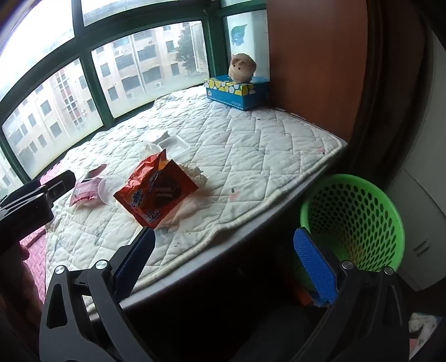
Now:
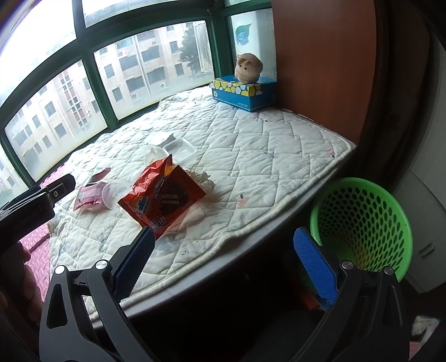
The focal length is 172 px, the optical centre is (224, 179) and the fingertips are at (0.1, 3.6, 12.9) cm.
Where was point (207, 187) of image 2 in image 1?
[200, 181]
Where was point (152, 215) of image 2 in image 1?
[146, 208]
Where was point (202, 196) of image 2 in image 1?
[194, 189]
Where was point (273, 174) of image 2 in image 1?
[264, 169]
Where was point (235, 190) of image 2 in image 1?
[227, 185]
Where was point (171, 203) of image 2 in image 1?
[165, 196]
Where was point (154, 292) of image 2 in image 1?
[147, 283]
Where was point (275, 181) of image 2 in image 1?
[266, 176]
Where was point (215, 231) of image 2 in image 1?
[207, 223]
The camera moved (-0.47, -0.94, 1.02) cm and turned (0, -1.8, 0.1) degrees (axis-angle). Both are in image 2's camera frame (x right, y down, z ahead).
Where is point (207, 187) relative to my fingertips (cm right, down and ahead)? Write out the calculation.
Same point in image 1: (200, 181)
Lens distortion: small
With the camera's turn undone = (200, 181) rotated by (0, 1.8, -0.1) degrees = (205, 181)
Parallax in y = 181 - 187 = -6 px, too small to triangulate
Depth ≈ 28.3 cm
Right of the camera = (x - centre x) · depth / focal length = (207 - 224) · 28.3 / 172 = -2.8 cm
Down from the camera = (y - centre y) · depth / focal length = (187 - 179) · 28.3 / 172 = 1.3 cm
Offset = (right, down, depth) - fingertips = (-2.8, 1.3, 28.3) - (0.1, 3.6, 12.9) = (-2.9, -2.3, 15.4) cm
Is that point where the fingertips would close? no
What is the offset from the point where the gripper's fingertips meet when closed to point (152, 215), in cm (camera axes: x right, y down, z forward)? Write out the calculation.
Same point in image 1: (146, 208)
Lens distortion: small
With the camera's turn undone = (146, 208) rotated by (0, 1.8, -0.1) degrees = (152, 208)
Parallax in y = 208 - 215 = -7 px, too small to triangulate
Depth ≈ 23.7 cm
Right of the camera ≈ -10.7 cm
Down from the camera ≈ 5.4 cm
Offset = (right, down, depth) - fingertips = (-10.7, 5.4, 23.7) - (0.1, 3.6, 12.9) = (-10.8, 1.8, 10.8) cm
Is that point where the fingertips would close? no
